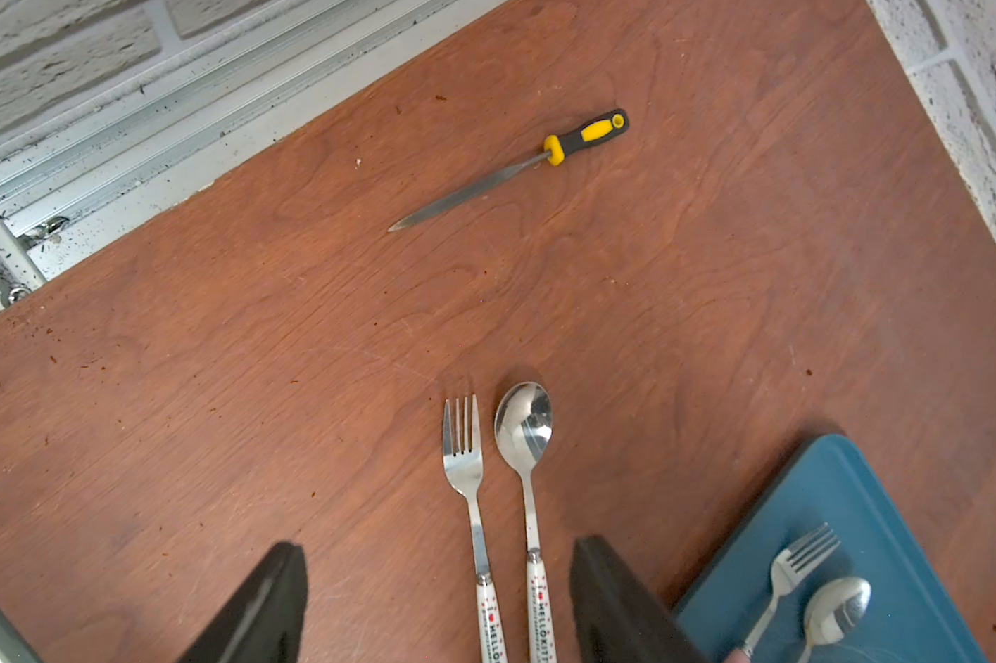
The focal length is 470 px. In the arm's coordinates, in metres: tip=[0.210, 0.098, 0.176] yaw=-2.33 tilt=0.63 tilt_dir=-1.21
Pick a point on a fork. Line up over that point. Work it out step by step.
Fork: at (460, 418)
Spot straight below the gripper: (348, 410)
Error right in the picture ~ 0.065 m
Error up in the picture ~ -0.007 m
Picture right, in the arm's axes = (cos(yaw), sin(yaw)) = (cos(-2.33), sin(-2.33)) = (-0.688, -0.725)
Picture up, in the arm's axes = (-sin(yaw), cos(yaw)) = (0.725, -0.688)
Move = error right * picture right + error up * picture up = 0.065 * (-0.688, -0.725) + (-0.007) * (0.725, -0.688) = (-0.050, -0.042) m
New position = tip + move = (0.210, 0.098) + (-0.050, -0.042) = (0.160, 0.056) m
Distance to move = sqrt((-0.050)**2 + (-0.042)**2) = 0.065 m
Already lined up (within 0.02 m)? 0.065 >= 0.02, so no
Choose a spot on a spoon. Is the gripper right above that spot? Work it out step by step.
Spoon: at (835, 609)
Spot straight below the gripper: (348, 410)
Error right in the picture ~ 0.323 m
Error up in the picture ~ -0.135 m
Picture right, in the arm's axes = (cos(yaw), sin(yaw)) = (cos(-2.33), sin(-2.33)) = (-0.688, -0.725)
Picture up, in the arm's axes = (-sin(yaw), cos(yaw)) = (0.725, -0.688)
Move = error right * picture right + error up * picture up = 0.323 * (-0.688, -0.725) + (-0.135) * (0.725, -0.688) = (-0.320, -0.141) m
New position = tip + move = (0.210, 0.098) + (-0.320, -0.141) = (-0.110, -0.043) m
Distance to move = sqrt((-0.320)**2 + (-0.141)**2) = 0.350 m
Lined up (within 0.02 m)? 0.350 >= 0.02, so no
